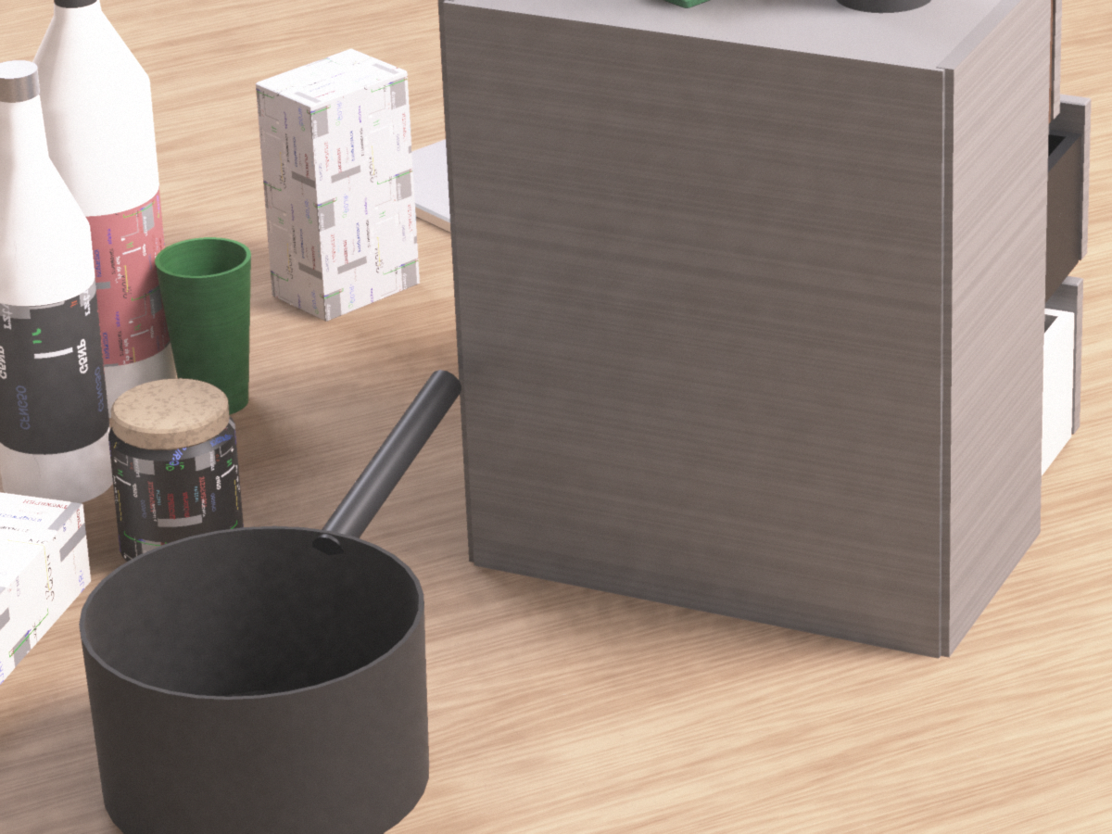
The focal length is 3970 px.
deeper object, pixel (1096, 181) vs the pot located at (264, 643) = pixel (1096, 181)
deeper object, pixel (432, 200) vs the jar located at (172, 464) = pixel (432, 200)
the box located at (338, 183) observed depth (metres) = 2.86
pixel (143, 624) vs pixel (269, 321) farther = pixel (269, 321)
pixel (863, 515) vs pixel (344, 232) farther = pixel (344, 232)
